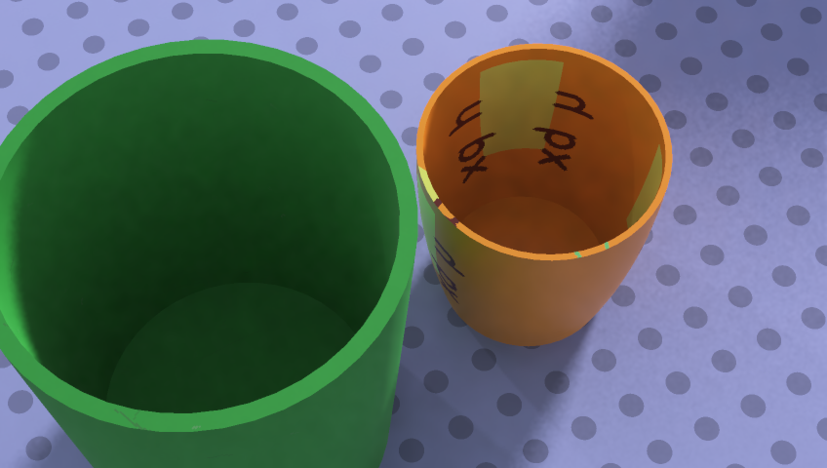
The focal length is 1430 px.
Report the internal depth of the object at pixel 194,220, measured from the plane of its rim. 8.0 centimetres
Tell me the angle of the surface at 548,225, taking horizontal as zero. 0°
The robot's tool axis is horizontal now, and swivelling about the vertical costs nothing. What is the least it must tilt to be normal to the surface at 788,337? 90°
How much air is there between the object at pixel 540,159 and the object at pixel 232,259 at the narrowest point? 1.1 centimetres
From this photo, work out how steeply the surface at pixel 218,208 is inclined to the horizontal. 86°
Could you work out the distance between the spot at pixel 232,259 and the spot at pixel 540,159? 7.3 centimetres
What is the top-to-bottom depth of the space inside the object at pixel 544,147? 5.1 centimetres
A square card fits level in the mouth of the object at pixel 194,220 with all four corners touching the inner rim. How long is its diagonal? 6.8 centimetres
